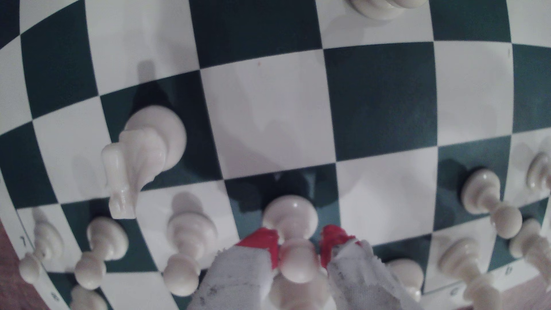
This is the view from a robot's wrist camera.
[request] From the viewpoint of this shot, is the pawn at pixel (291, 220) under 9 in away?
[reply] yes
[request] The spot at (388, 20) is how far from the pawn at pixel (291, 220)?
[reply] 3 in
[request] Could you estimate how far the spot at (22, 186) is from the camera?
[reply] 4 in
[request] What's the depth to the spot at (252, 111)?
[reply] 4 in
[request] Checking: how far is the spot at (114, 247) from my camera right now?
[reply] 5 in
